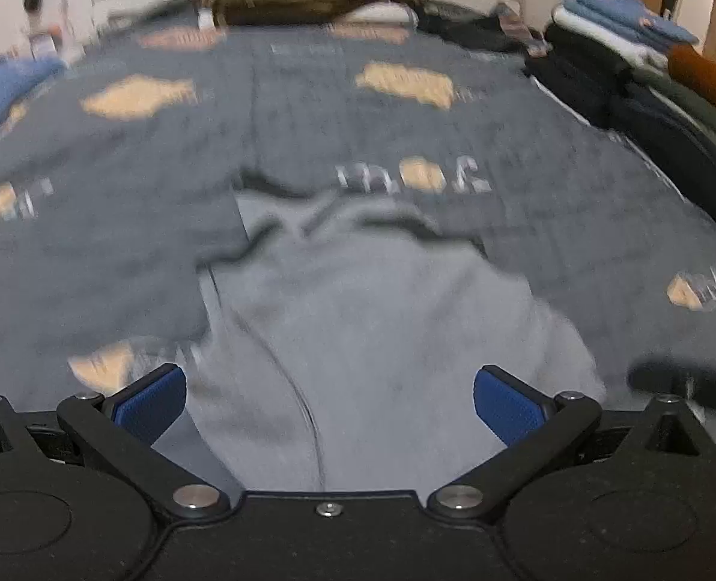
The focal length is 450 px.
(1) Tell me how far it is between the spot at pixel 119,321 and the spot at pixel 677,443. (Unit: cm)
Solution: roughly 36.2 cm
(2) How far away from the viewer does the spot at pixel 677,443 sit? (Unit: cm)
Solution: roughly 7.5 cm
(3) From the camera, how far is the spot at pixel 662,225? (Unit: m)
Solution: roughly 0.513 m
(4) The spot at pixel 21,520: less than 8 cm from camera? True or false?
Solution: true
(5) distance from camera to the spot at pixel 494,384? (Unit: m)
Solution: roughly 0.125 m
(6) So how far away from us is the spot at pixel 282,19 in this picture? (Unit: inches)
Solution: roughly 46.4 in
